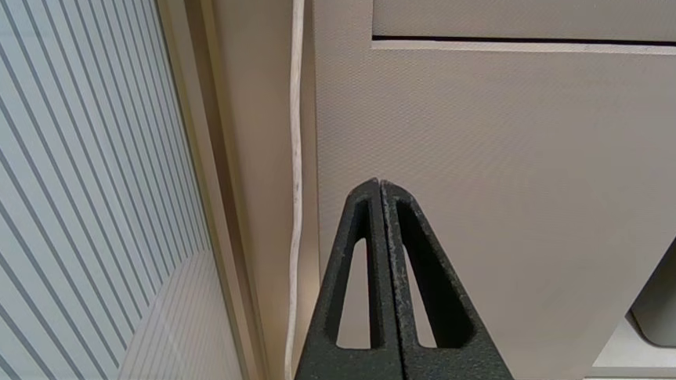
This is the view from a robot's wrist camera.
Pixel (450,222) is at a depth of 21.8 inches.
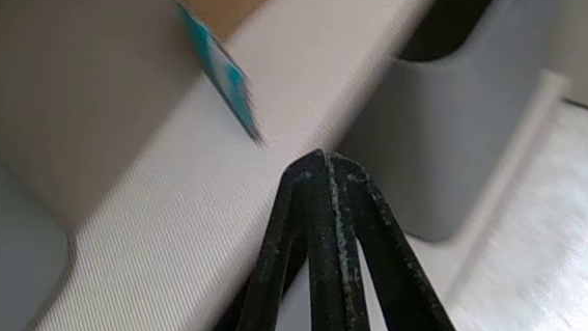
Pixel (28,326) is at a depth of 11.3 inches.
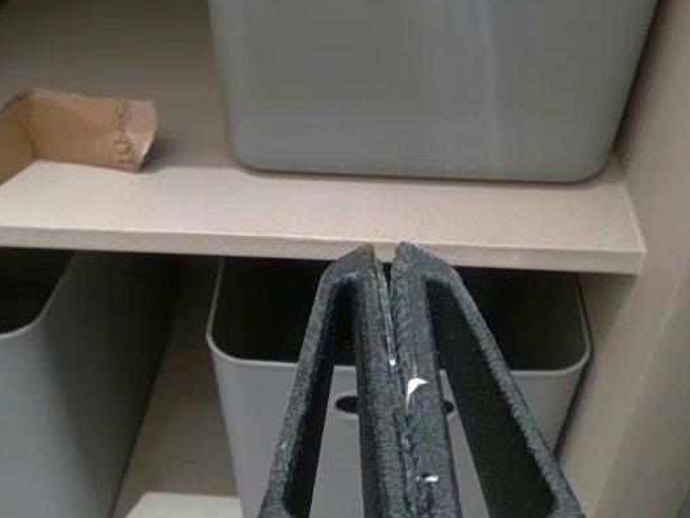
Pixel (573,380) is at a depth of 22.3 inches.
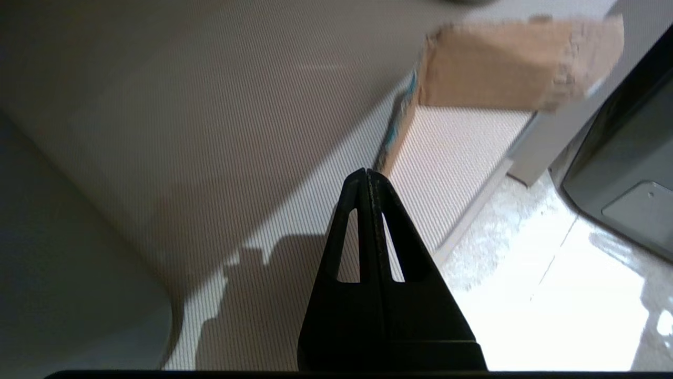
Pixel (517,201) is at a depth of 23.5 inches.
